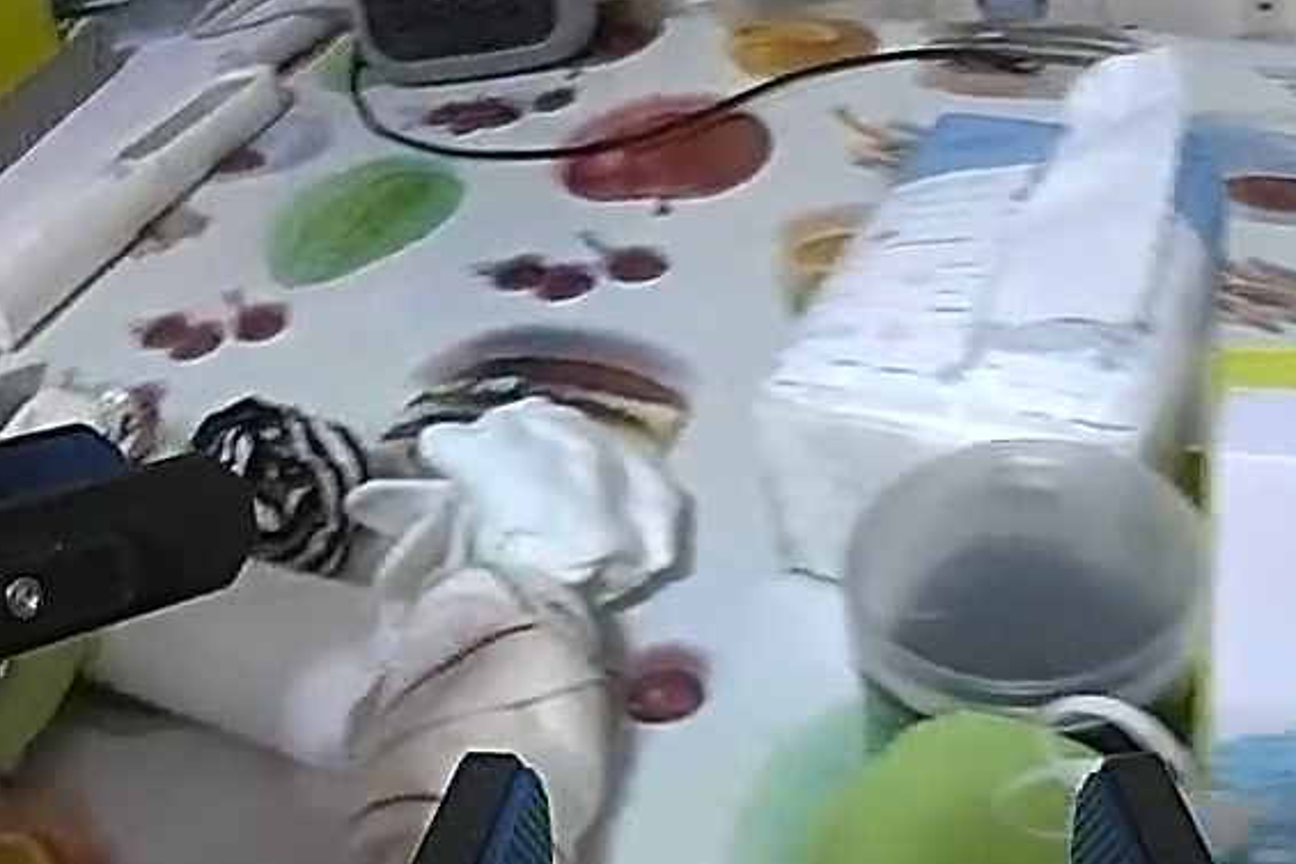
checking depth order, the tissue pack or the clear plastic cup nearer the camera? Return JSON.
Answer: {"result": "clear plastic cup"}
